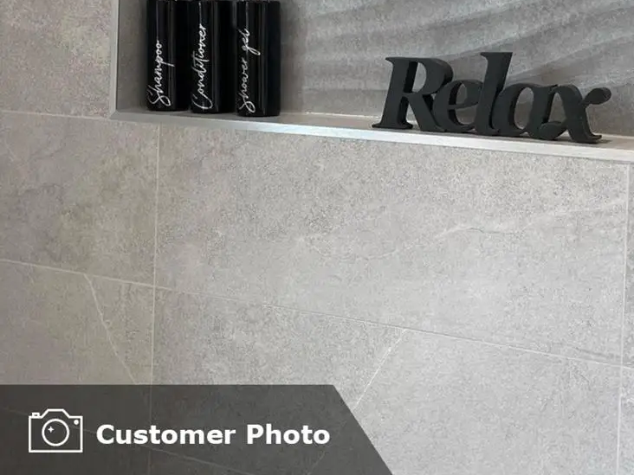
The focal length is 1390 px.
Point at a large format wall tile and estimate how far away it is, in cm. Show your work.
Pixel: (400, 235)
Edge pixels: (161, 201), (622, 266)
Span in pixels = √((622 - 161)² + (266 - 201)²) = 466 px
Actual span ≈ 74.8 cm
Distance = focal length × actual span / span in pixels = 1390 × 74.8 / 466 = 223.1 cm
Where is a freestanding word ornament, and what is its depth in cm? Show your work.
Pixel: (485, 101)
Edge pixels: (388, 91), (606, 101)
Span in pixels = √((606 - 388)² + (101 - 91)²) = 218 px
Actual span ≈ 35.1 cm
Distance = focal length × actual span / span in pixels = 1390 × 35.1 / 218 = 223.8 cm
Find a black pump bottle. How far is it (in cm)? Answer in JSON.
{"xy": [210, 50], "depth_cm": 243.2}
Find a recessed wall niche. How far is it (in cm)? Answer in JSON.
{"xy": [462, 10], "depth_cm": 236.0}
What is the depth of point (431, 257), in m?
2.21
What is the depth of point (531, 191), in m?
2.14
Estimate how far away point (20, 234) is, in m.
2.54
